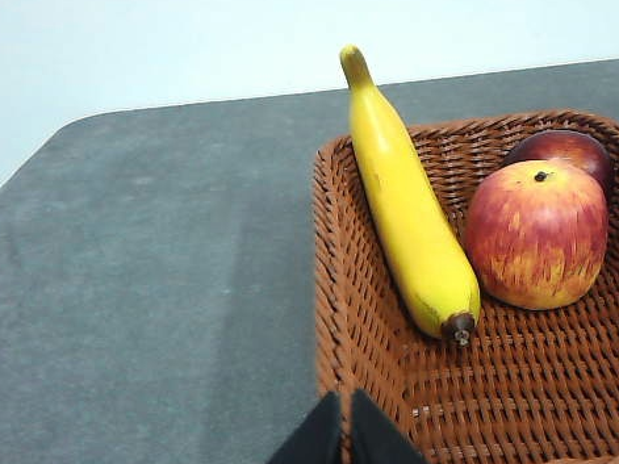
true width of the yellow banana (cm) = 4
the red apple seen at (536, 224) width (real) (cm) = 7
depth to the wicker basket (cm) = 26
